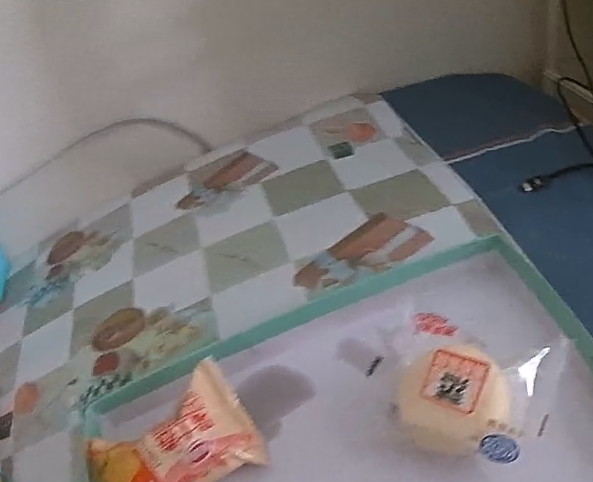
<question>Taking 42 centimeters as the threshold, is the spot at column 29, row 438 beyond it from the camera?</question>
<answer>No.</answer>
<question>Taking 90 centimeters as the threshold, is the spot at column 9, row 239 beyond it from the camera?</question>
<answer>No.</answer>
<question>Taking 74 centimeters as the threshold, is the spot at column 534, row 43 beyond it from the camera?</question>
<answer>No.</answer>
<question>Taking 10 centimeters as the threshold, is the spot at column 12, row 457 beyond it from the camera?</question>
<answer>Yes.</answer>
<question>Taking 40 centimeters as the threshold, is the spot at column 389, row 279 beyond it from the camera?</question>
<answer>No.</answer>
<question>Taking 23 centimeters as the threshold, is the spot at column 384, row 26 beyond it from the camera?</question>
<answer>Yes.</answer>
